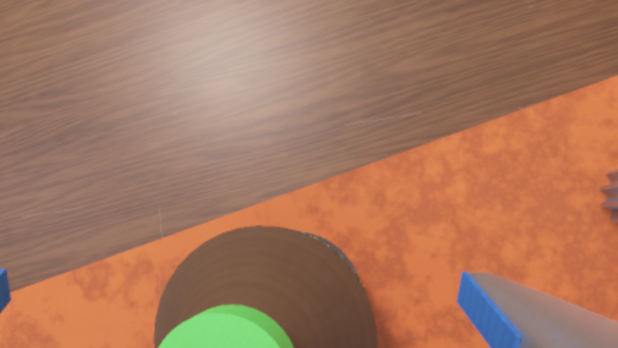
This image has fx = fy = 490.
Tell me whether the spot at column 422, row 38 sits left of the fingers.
No.
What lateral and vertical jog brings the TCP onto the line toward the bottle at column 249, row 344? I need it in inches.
right 0.1 / down 0.0
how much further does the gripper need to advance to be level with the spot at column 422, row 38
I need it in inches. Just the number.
7.0
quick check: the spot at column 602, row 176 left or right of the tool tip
right
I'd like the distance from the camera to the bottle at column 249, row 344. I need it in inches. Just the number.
3.9
